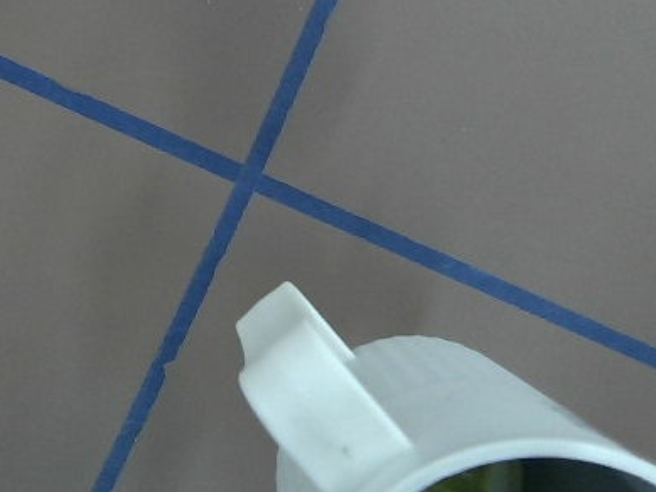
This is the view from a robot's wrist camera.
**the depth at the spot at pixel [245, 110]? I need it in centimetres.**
36.7 cm

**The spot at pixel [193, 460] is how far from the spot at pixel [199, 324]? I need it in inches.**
2.8 in

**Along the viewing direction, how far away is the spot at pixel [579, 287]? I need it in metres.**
0.412 m

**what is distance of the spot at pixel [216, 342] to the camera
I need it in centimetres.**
38.9 cm

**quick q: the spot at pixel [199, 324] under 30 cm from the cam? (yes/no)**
no

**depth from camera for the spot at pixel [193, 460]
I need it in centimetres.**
40.0 cm

